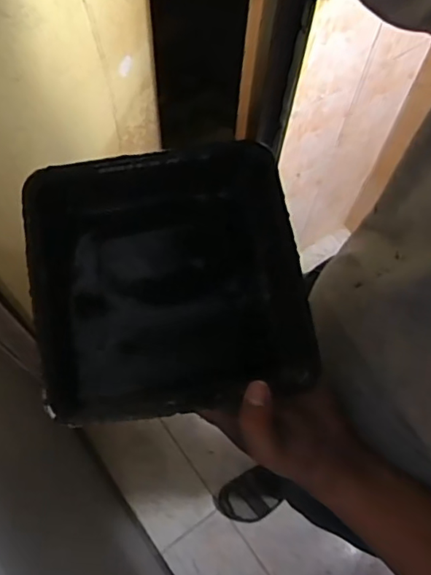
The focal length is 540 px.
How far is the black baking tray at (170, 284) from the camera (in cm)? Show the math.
Edge pixels: (30, 300), (299, 259)
True size ≈ 21.5 cm
Apparent size = sqrt((299 - 30)^2 + (300 - 259)^2) = 272 px
Depth = focal length * true size / apparent size = 540 * 21.5 / 272 = 42.7 cm
